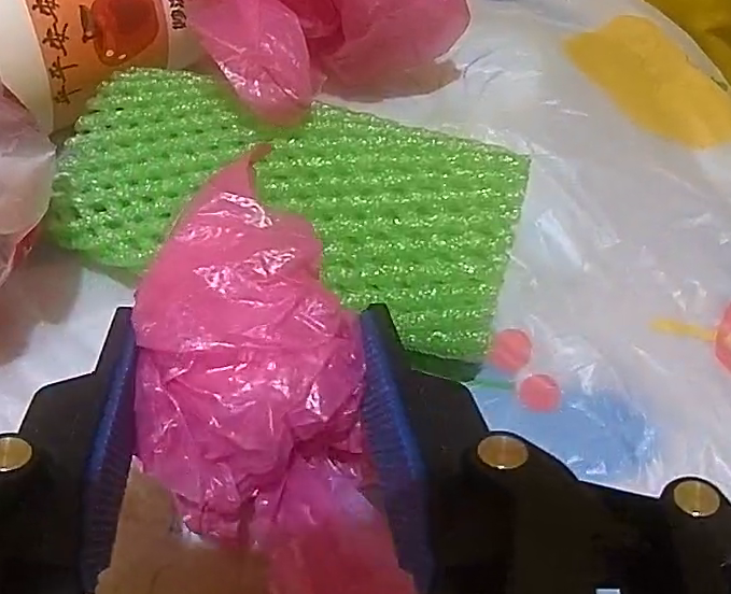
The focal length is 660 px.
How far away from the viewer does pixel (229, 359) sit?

10.4 cm.

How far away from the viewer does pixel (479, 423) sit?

9.2 cm.

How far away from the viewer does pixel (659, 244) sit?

18.5 cm.

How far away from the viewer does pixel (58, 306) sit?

16.0 cm.

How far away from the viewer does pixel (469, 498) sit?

8.0 cm.

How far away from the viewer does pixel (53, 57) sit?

16.2 cm.

